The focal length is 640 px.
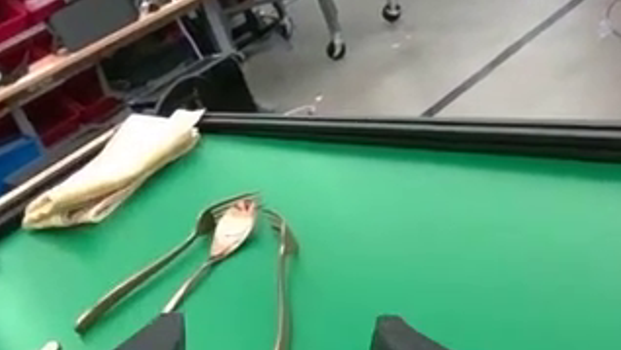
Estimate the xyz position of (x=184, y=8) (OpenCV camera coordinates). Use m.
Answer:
(-0.631, -0.818, 3.133)

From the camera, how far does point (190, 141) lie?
2.342ft

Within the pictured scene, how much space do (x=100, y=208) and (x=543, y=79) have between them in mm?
2484

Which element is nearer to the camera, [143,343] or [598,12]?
[143,343]

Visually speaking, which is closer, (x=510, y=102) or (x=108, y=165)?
(x=108, y=165)

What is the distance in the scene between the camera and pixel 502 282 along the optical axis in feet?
1.114

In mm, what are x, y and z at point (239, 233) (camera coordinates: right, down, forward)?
(-55, 44, 471)

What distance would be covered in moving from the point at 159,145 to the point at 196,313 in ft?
1.053

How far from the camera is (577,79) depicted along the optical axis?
267.0cm

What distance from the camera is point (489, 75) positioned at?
3053 mm

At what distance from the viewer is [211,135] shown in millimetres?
744

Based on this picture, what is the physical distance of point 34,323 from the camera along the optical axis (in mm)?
475

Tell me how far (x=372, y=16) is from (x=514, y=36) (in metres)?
1.580

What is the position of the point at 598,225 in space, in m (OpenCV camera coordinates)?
(0.150, 0.028, 0.358)

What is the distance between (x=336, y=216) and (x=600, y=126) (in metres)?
0.175

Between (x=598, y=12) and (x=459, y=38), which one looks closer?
(x=598, y=12)

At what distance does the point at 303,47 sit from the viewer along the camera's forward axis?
4.623 m

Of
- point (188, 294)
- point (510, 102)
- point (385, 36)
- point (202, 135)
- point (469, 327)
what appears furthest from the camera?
point (385, 36)

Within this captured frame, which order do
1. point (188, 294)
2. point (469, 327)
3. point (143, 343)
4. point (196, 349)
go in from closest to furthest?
point (143, 343)
point (469, 327)
point (196, 349)
point (188, 294)

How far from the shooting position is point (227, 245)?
0.465 metres

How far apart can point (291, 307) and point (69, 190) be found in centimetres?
36.3

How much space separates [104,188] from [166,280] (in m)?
0.220

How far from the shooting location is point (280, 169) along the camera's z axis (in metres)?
0.581
